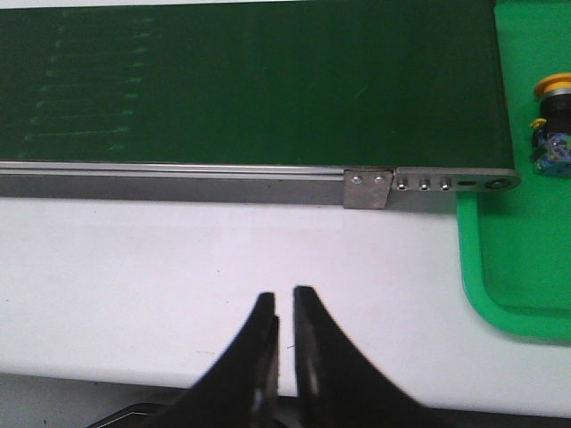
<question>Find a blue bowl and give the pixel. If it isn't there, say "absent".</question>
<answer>absent</answer>
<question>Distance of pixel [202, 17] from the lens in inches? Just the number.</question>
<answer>14</answer>
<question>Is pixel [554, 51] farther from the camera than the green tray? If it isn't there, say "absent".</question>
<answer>yes</answer>
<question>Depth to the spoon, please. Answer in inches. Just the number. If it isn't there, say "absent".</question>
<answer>absent</answer>
